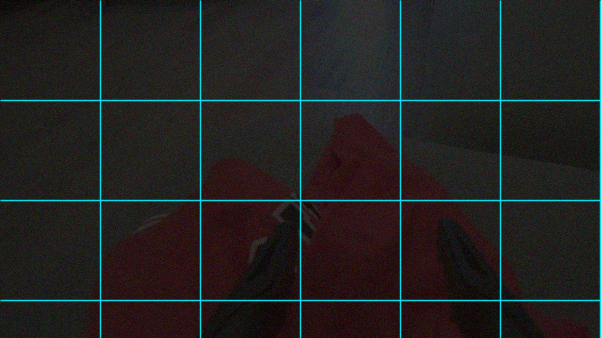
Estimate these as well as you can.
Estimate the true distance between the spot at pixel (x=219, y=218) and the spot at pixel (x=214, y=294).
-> 1.0 inches
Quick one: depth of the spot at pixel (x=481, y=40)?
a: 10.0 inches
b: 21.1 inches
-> b: 21.1 inches
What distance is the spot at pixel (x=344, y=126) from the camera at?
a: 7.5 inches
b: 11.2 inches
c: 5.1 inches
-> a: 7.5 inches
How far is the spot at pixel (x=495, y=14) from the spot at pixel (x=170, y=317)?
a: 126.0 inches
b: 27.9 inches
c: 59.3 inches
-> b: 27.9 inches
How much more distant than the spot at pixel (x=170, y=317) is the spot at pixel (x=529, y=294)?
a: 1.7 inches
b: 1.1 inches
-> b: 1.1 inches
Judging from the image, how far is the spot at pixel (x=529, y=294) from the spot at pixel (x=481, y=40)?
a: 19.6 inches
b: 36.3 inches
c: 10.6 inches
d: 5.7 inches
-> a: 19.6 inches
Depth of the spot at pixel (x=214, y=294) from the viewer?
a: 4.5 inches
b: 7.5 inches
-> a: 4.5 inches
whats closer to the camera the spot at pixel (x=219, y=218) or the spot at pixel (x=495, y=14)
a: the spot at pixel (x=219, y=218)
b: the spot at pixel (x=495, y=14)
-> a: the spot at pixel (x=219, y=218)
